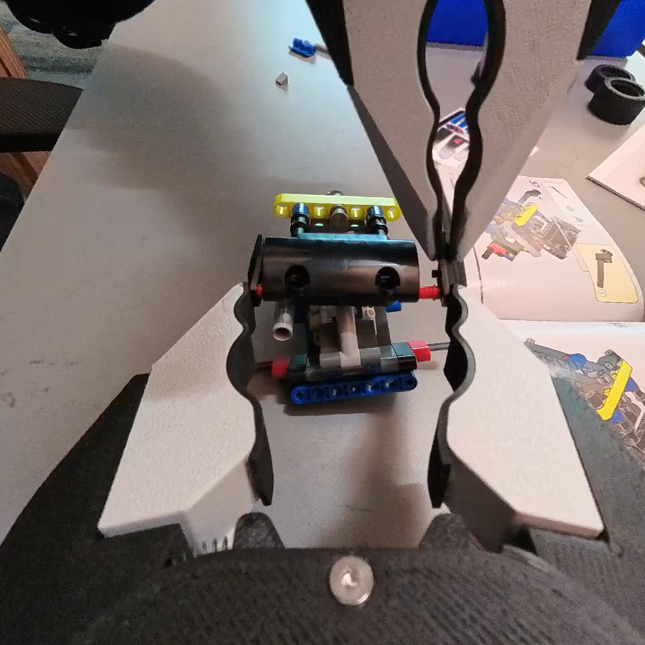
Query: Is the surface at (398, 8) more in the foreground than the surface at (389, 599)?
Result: Nope
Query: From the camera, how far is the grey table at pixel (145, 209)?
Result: 23.9 cm
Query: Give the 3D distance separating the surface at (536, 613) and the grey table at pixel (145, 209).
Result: 25.9 cm
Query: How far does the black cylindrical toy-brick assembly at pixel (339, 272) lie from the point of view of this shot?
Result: 13.2 cm
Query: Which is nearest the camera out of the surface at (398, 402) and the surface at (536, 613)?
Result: The surface at (536, 613)
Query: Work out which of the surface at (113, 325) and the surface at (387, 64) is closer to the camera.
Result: The surface at (387, 64)
